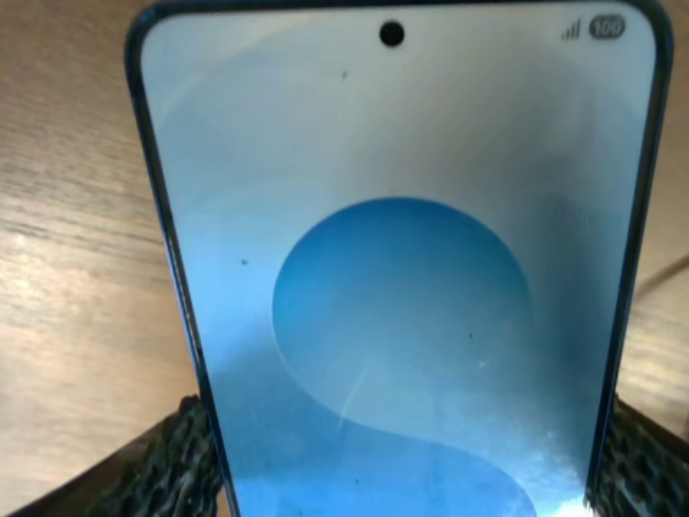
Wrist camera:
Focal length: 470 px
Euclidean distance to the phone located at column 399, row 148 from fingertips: 5.7 cm.
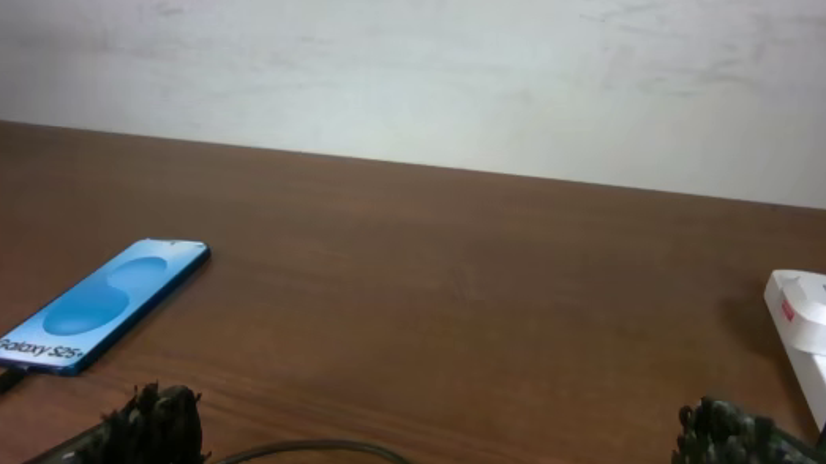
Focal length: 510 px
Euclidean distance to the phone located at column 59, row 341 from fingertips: 36.8 cm.
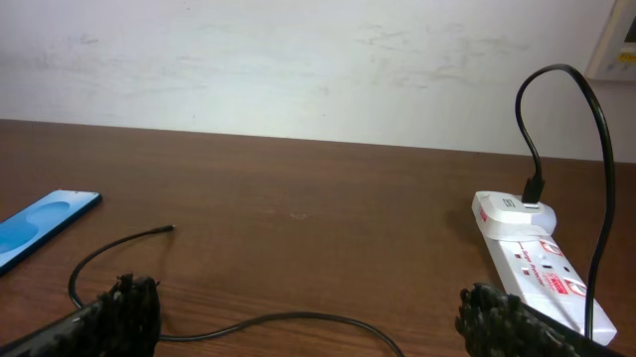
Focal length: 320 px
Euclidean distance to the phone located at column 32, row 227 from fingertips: 43.9 cm.
